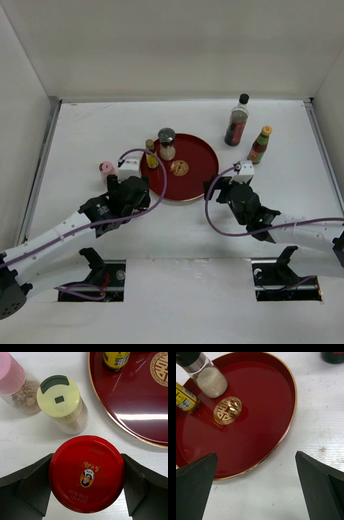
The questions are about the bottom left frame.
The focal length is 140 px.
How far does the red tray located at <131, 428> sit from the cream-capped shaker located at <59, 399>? around 148 mm
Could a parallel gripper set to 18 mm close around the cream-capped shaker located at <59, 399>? no
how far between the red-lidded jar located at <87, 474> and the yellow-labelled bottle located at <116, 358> around 192 mm
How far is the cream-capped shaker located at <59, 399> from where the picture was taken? around 150 mm
